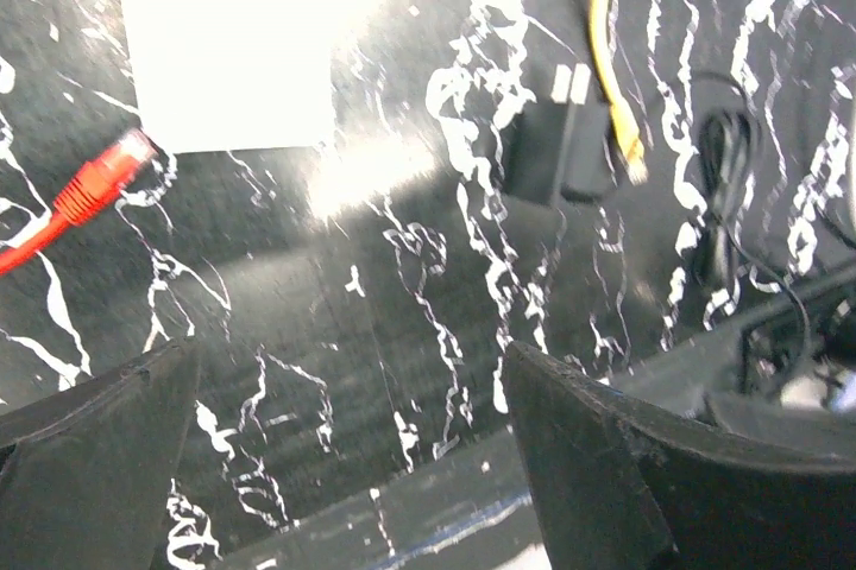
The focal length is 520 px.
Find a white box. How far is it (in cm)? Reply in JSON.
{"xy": [224, 71], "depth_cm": 20.3}
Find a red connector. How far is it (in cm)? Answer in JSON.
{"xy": [100, 178], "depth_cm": 19.3}
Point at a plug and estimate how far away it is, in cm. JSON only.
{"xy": [634, 164], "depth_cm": 27.6}
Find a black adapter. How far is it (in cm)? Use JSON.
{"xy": [558, 147], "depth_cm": 24.4}
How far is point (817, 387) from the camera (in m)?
0.42
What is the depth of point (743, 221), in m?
0.34
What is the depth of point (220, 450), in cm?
26.5
